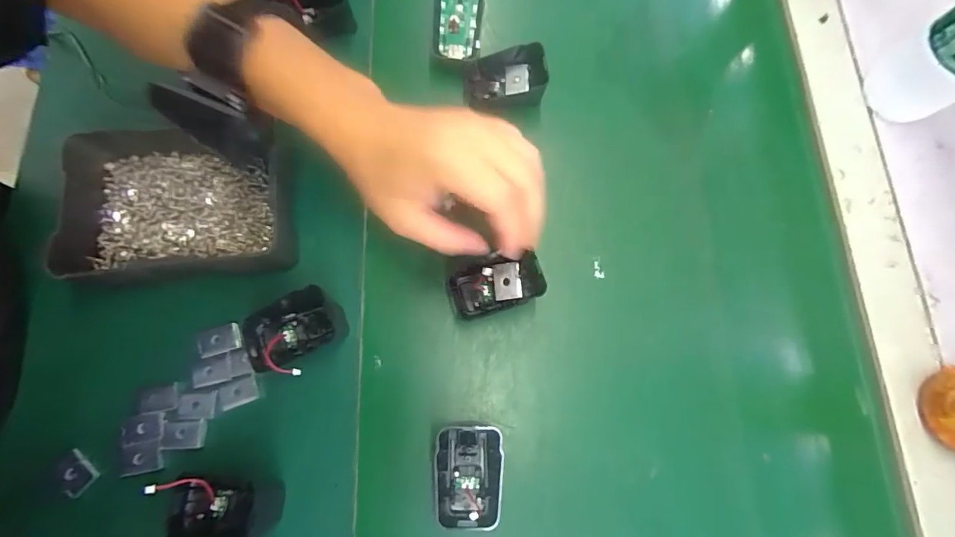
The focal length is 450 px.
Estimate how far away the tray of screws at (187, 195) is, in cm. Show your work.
Endpoints: (48, 250), (297, 242)
True size: about 19.6 cm
Apparent size = sqrt((297 - 48)^2 + (250 - 242)^2) = 249 px
Distance = focal length * true size / apparent size = 450 * 19.6 / 249 = 35.4 cm
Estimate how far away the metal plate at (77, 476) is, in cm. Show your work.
Endpoints: (89, 460), (59, 490)
True size: about 3.0 cm
Apparent size = sqrt((89 - 59)^2 + (490 - 460)^2) = 42 px
Distance = focal length * true size / apparent size = 450 * 3.0 / 42 = 32.1 cm
